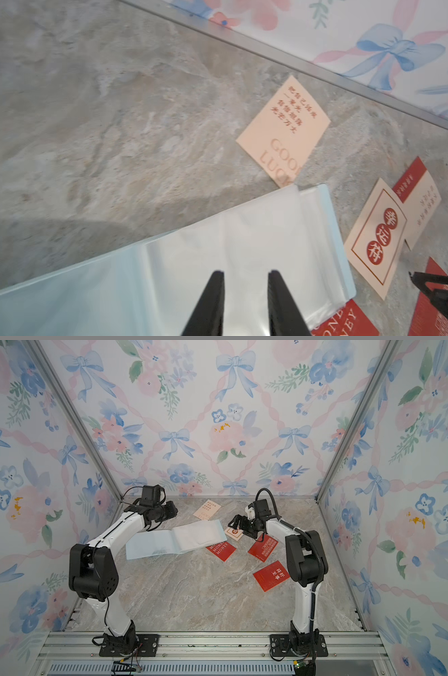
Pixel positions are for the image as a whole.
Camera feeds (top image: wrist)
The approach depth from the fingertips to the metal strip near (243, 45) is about 29.9 centimeters.
